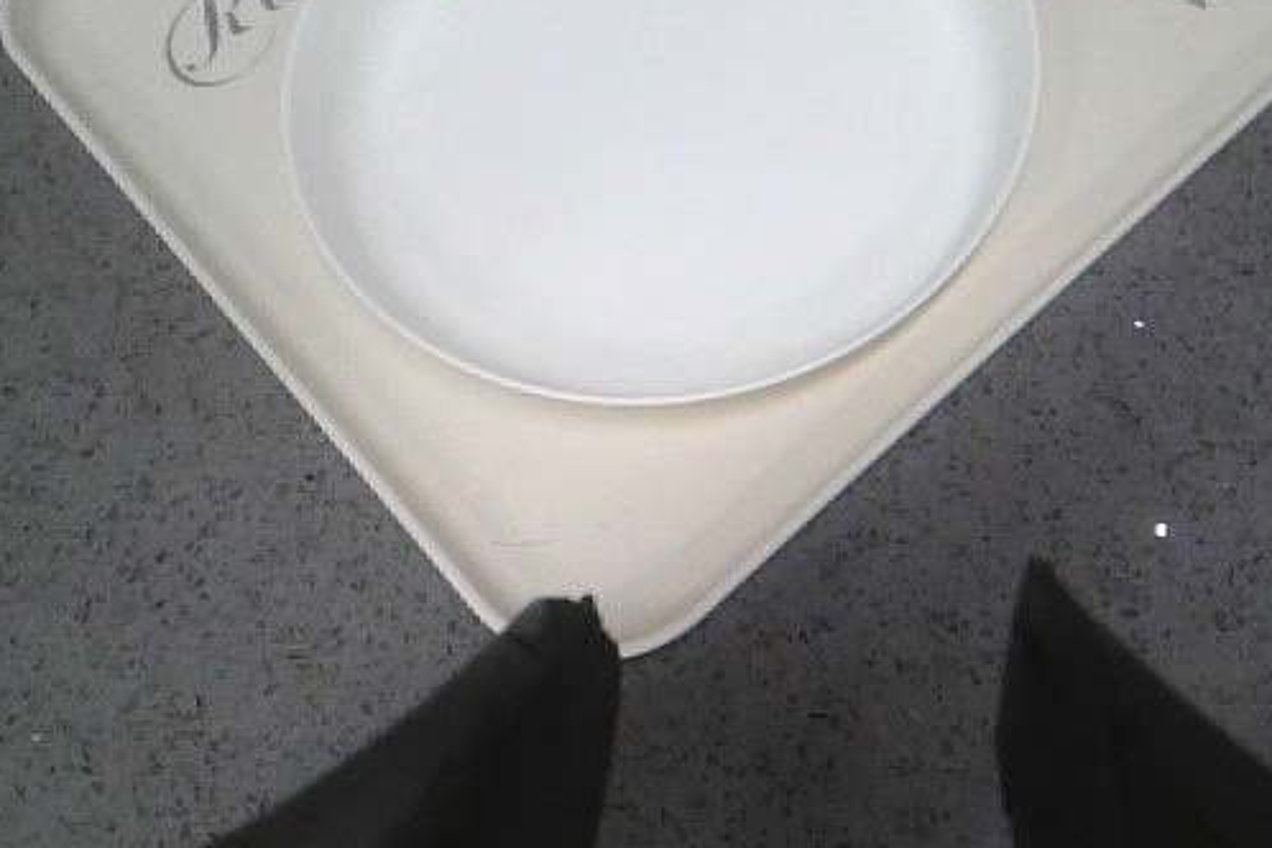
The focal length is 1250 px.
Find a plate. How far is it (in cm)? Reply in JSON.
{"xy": [650, 121], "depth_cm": 32.2}
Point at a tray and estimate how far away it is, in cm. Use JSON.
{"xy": [146, 11], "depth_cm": 34.6}
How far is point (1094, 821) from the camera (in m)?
0.097
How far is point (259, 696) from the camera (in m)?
0.273
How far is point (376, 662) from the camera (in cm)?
27.5
